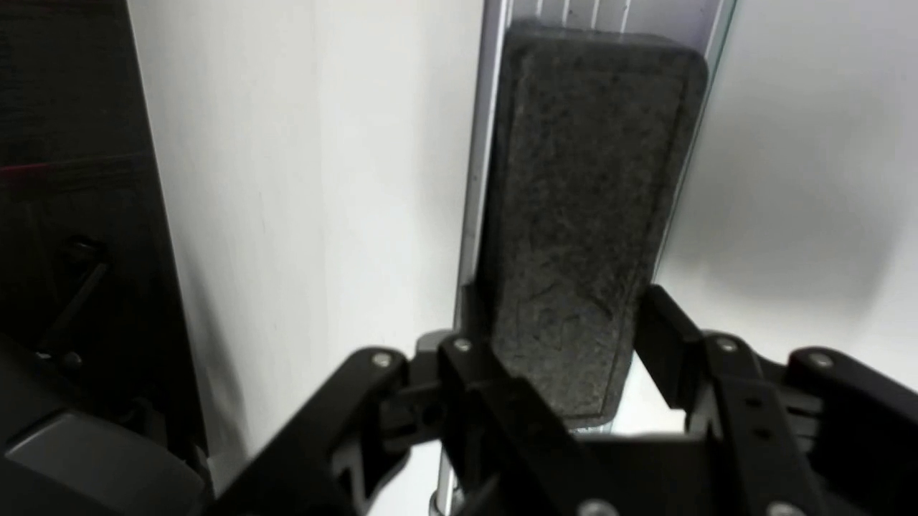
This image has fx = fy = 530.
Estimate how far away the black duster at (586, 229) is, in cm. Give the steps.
Real size: about 5.0 cm
Opposite edges: (487, 217), (660, 239)
Size in pixels = sqrt((660 - 487)^2 + (239 - 217)^2) = 174 px
Depth = focal length * real size / size in pixels = 530 * 5.0 / 174 = 15.2 cm
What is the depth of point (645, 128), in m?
0.136
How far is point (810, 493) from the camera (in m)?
0.073
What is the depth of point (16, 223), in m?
0.945
